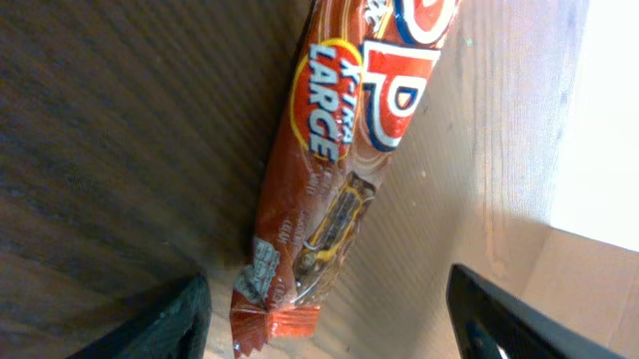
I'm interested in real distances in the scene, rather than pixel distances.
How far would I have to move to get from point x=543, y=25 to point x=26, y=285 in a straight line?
14.8 inches
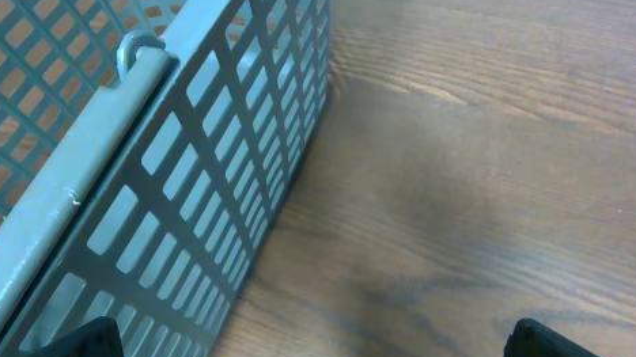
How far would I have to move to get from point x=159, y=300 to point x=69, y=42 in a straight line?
12.3 inches
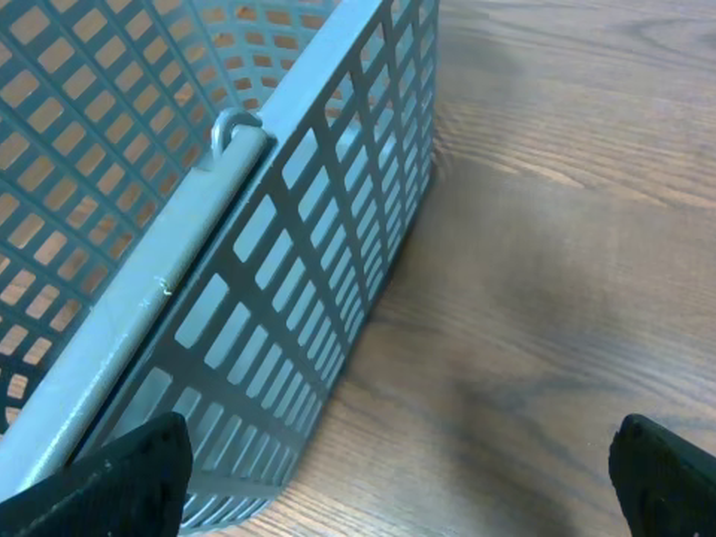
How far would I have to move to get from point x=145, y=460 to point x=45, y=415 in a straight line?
1.7 inches
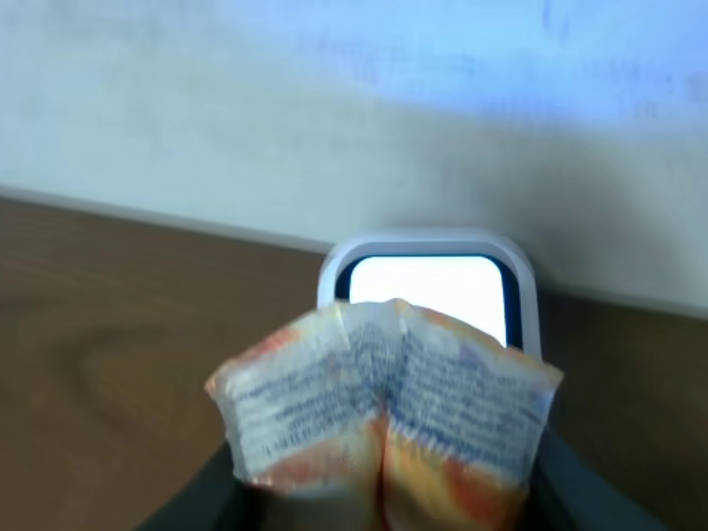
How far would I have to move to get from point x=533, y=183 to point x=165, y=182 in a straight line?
7.9 inches
